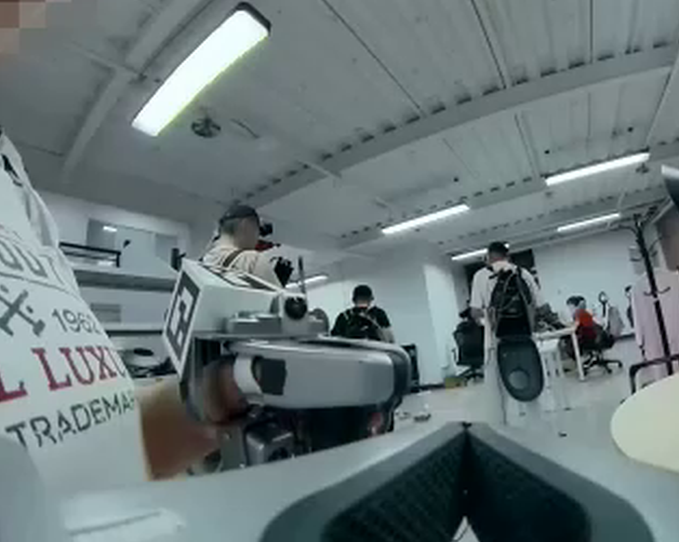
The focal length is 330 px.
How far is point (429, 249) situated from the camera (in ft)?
17.388

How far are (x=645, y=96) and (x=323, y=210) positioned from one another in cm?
400.2

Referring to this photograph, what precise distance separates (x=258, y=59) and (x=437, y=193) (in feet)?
9.366

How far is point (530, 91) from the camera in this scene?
79.25 inches

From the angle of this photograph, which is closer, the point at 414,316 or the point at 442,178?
the point at 442,178

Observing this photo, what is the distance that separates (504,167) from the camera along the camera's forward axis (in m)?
3.449

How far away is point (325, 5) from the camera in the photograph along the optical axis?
161.9 centimetres

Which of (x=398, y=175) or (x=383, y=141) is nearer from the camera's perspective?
(x=383, y=141)

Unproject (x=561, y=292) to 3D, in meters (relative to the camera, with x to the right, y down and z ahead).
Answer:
(3.245, 0.345, 4.077)

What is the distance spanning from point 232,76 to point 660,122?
417.1cm

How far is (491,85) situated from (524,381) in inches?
92.11

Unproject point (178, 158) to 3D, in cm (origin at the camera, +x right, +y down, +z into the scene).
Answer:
(-156.2, -101.9, 311.6)

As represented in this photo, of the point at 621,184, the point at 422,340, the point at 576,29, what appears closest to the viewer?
the point at 576,29

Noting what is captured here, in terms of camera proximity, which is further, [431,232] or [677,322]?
[431,232]

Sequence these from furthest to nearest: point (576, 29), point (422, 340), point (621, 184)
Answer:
point (422, 340)
point (621, 184)
point (576, 29)

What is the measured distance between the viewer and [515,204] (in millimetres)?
4175

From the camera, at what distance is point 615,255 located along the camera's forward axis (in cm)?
359.7

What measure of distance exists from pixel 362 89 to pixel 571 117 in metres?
2.053

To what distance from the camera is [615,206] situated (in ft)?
11.882

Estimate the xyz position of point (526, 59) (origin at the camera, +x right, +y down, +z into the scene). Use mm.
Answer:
(1231, -1588, 1844)

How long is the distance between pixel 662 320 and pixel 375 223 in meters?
4.093

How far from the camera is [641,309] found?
1933 millimetres

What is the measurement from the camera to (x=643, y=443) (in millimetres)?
467
